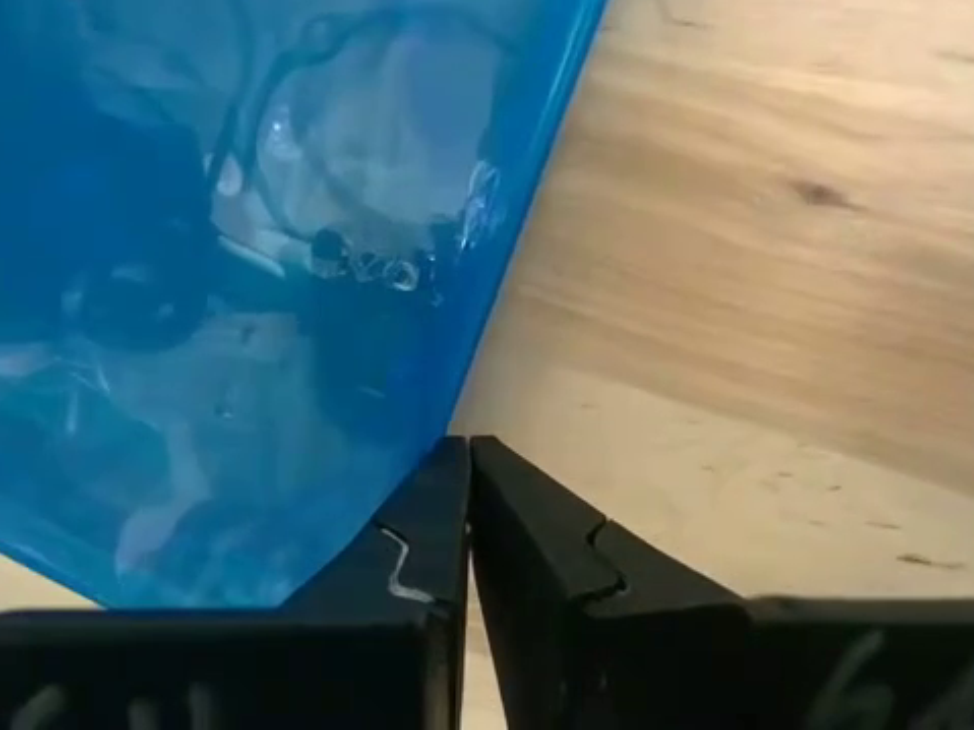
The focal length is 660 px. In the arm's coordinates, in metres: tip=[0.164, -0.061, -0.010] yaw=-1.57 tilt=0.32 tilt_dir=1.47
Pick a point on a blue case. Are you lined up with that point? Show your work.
Blue case: pixel (149, 210)
Going straight down, the gripper lands at: (480, 472)
Error right in the image ~ -0.057 m
Error up in the image ~ 0.041 m
Image right, in the arm's axes = (cos(yaw), sin(yaw)) = (cos(-1.57), sin(-1.57)) = (0.001, -1.000)
Image up, in the arm's axes = (-sin(yaw), cos(yaw)) = (1.000, 0.001)
Move = error right * image right + error up * image up = -0.057 * (0.001, -1.000) + 0.041 * (1.000, 0.001) = (0.041, 0.057) m
Target = tip + move = (0.164, -0.061) + (0.041, 0.057) = (0.205, -0.004) m
Length of the move = sqrt(0.041**2 + 0.057**2) = 0.070 m
Lined up (within 0.02 m)? 0.070 >= 0.02, so no
